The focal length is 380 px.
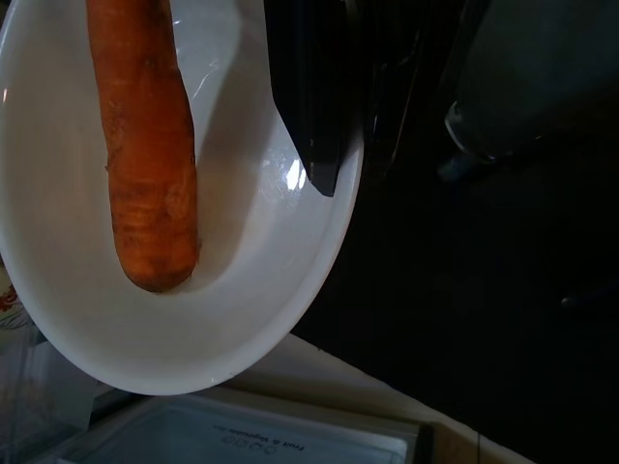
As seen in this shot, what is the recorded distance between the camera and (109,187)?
0.13 m

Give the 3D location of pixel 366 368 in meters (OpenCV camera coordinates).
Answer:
(0.100, 0.231, 0.682)

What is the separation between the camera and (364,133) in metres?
0.07

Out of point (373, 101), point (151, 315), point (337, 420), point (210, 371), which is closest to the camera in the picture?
point (373, 101)

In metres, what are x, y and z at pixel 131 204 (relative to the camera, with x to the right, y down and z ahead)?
(-0.059, -0.011, 0.125)

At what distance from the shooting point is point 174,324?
0.13 metres

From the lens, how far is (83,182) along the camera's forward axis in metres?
0.16

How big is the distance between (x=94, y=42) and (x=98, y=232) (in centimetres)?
7.4

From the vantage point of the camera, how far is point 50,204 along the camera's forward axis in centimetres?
15.1

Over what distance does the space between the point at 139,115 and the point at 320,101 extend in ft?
0.25

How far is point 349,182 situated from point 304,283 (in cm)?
2.5

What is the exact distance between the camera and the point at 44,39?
0.14 m

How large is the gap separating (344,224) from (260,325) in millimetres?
39

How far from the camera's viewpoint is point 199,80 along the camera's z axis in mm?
153

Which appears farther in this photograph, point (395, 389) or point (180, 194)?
point (395, 389)

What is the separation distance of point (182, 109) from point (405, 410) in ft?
2.17

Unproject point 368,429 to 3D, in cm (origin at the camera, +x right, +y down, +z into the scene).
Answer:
(9.4, 30.7, 61.3)

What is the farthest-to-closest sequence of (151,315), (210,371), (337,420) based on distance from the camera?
(337,420) > (151,315) > (210,371)

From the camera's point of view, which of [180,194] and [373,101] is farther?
[180,194]

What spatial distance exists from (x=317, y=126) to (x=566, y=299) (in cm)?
62.7

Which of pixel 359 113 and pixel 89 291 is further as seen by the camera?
pixel 89 291

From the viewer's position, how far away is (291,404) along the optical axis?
2.253 ft

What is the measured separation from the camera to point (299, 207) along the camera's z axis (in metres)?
0.13
